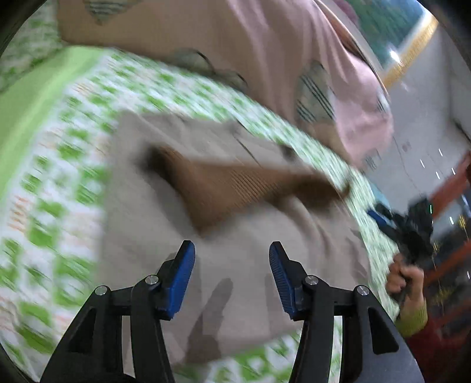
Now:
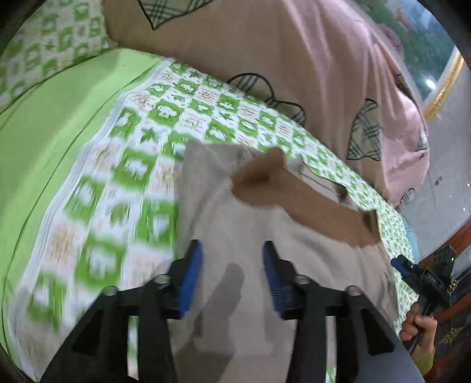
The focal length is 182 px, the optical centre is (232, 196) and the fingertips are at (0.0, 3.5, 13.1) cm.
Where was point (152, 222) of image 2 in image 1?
[89, 186]
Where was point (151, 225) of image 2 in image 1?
[87, 188]
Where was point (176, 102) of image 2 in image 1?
[114, 85]
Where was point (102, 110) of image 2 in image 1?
[50, 102]
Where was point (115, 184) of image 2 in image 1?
[59, 159]
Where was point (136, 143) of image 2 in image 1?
[77, 124]
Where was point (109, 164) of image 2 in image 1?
[55, 144]
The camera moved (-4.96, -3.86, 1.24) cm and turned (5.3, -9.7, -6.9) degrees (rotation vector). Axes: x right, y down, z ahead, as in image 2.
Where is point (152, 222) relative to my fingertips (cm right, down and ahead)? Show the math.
Match in image 1: (89, 186)
Lens distortion: too large to triangulate
Depth ≈ 15.9 cm
Right of the camera ≈ -7.6 cm
Down from the camera ≈ 2.5 cm
From the fingertips = (right, down, depth) − fingertips = (-7.6, 2.5, 15.9) − (0.0, 3.5, 13.1) = (-7.6, -1.0, 2.8) cm
Would closing now pinch that exact spot? no
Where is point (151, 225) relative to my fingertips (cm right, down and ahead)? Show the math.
Match in image 1: (87, 188)
Lens distortion: too large to triangulate
Depth ≈ 15.8 cm
Right of the camera ≈ -7.6 cm
Down from the camera ≈ 2.7 cm
From the fingertips = (right, down, depth) − fingertips = (-7.6, 2.7, 15.8) − (0.0, 3.5, 13.1) = (-7.6, -0.8, 2.7) cm
Would closing now pinch that exact spot? no
